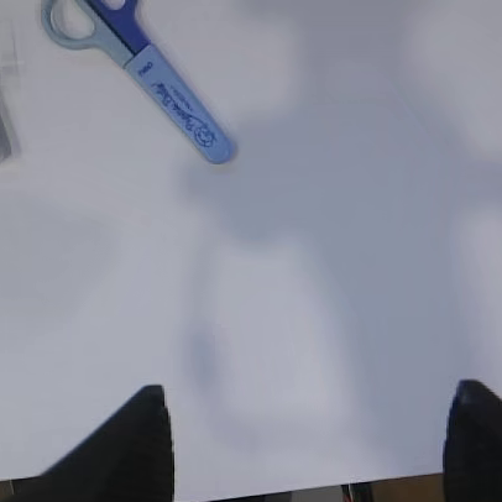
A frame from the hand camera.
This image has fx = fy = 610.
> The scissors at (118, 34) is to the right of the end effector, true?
Nope.
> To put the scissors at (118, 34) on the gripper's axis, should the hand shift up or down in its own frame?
Up.
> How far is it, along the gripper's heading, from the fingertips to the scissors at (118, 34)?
Around 235 mm.
